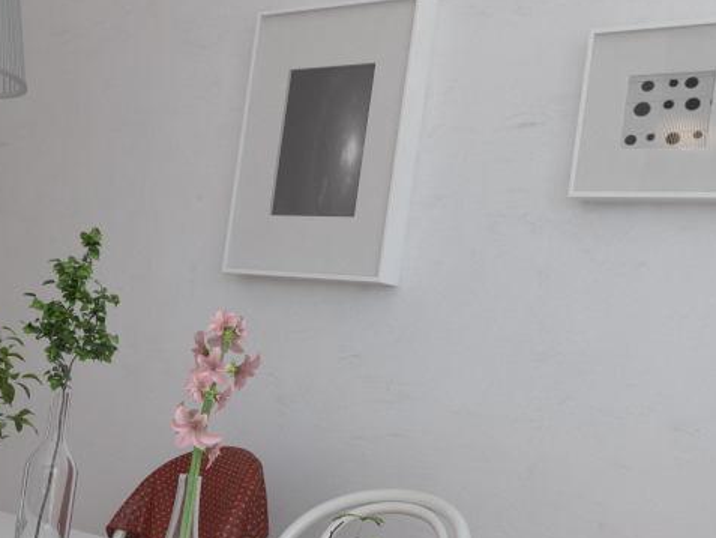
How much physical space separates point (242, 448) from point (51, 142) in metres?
1.18

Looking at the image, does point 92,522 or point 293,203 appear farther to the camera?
point 92,522

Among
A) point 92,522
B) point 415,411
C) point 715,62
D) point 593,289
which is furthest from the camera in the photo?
point 92,522

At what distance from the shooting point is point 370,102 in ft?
8.13

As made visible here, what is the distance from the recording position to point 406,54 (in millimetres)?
2436

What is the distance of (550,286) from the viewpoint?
7.18 ft

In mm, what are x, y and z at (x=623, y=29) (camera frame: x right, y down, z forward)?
(419, -375, 2122)

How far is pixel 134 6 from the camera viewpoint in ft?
10.2

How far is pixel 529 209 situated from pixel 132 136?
1.13 meters

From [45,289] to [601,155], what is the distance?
5.09ft

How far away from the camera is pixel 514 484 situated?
7.12 ft

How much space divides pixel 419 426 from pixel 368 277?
0.93ft

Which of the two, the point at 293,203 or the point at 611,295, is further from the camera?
the point at 293,203

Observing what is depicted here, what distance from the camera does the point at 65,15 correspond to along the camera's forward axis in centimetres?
329

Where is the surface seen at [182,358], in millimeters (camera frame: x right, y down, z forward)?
(-365, 188, 2796)

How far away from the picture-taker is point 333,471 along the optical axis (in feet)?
8.04

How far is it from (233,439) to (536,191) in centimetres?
83

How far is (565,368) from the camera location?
2142 millimetres

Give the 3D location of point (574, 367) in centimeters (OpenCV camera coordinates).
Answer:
(35, 16, 213)

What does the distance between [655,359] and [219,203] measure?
110 cm

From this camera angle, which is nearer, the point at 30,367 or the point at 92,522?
the point at 92,522

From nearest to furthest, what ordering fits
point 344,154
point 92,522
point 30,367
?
point 344,154
point 92,522
point 30,367

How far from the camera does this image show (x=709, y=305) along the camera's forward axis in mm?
1985
